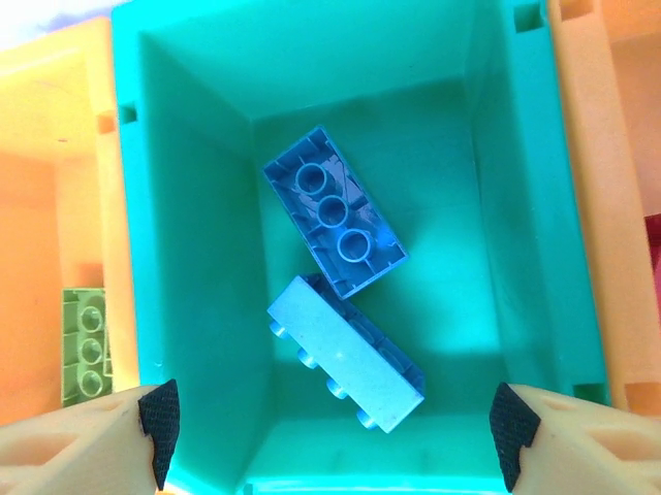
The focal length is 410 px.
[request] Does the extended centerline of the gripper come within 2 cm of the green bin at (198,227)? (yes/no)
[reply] No.
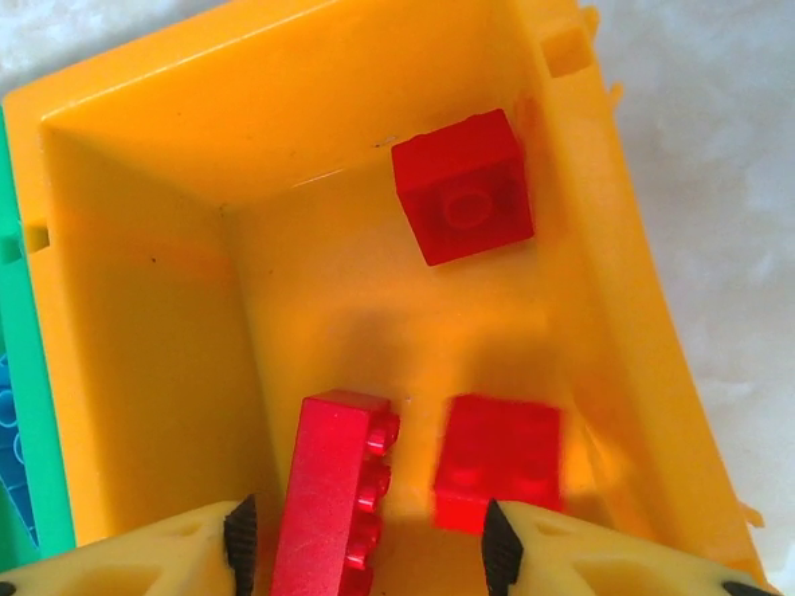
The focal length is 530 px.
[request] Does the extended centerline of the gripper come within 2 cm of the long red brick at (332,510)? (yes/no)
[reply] No.
